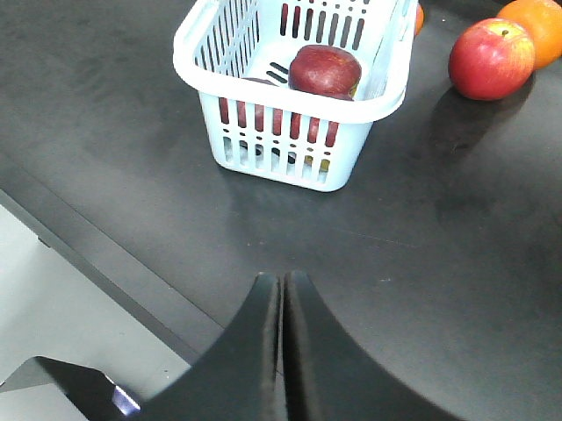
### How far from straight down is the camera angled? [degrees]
roughly 34 deg

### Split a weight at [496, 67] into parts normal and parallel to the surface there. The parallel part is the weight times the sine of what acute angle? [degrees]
roughly 65 deg

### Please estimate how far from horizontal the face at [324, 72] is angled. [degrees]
roughly 28 deg

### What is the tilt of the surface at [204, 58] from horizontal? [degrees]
roughly 88 deg

